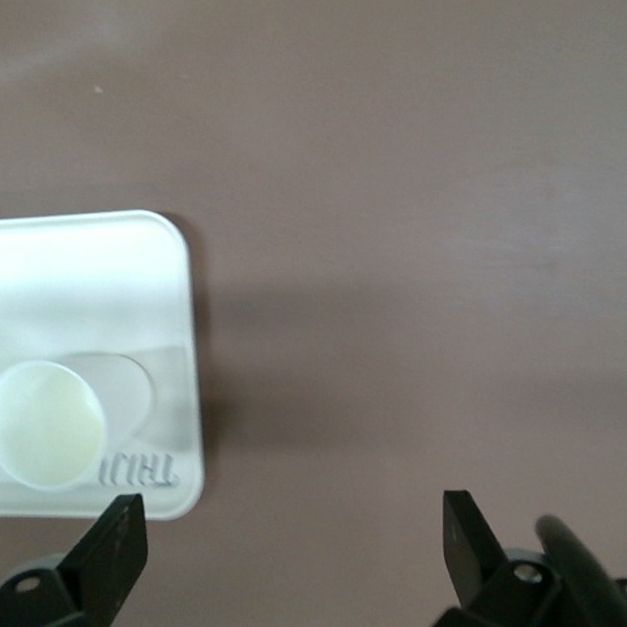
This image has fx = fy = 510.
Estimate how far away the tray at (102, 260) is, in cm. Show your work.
Physical size ≈ 22.5 cm
Edges: (54, 217), (54, 516)
Apparent size = 516 - 217 = 299 px
Distance from the camera = focal length × physical size / apparent size = 510 × 22.5 / 299 = 38.4 cm
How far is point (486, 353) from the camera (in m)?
0.337
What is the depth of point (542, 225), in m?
0.326
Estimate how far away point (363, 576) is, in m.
0.361
